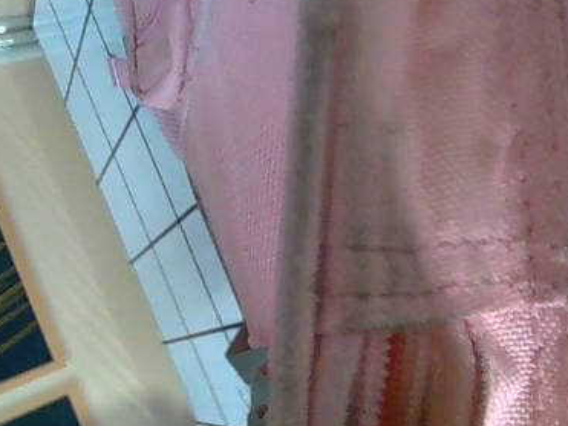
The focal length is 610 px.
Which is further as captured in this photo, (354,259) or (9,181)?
(9,181)

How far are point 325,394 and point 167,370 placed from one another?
2.414 feet

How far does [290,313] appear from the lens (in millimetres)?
71

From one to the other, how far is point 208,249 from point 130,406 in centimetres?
35.5

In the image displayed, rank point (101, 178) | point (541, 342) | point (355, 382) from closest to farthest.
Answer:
point (355, 382)
point (541, 342)
point (101, 178)

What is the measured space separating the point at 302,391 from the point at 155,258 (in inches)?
21.98

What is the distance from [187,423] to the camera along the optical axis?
763 millimetres

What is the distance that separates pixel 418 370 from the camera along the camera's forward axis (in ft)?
0.277

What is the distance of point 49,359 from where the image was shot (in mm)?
713

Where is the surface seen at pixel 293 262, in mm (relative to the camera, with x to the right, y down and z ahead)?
(1, 6, 72)

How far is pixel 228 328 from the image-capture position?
0.505 metres

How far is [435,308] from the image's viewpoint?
8.3 cm

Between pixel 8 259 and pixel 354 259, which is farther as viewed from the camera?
pixel 8 259

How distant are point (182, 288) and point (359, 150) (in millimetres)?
511

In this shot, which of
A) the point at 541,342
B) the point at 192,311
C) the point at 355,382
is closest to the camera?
the point at 355,382

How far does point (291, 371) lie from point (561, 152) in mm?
62

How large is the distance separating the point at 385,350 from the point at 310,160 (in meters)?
0.026

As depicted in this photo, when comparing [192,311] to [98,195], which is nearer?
[192,311]

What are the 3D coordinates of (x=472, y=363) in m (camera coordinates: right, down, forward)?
(0.027, 0.022, 0.086)

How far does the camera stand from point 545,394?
0.096 meters

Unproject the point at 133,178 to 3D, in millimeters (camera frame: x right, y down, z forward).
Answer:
(-145, -32, 590)

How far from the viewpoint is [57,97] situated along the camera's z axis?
2.620 feet

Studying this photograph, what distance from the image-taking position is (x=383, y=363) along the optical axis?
3.06 inches
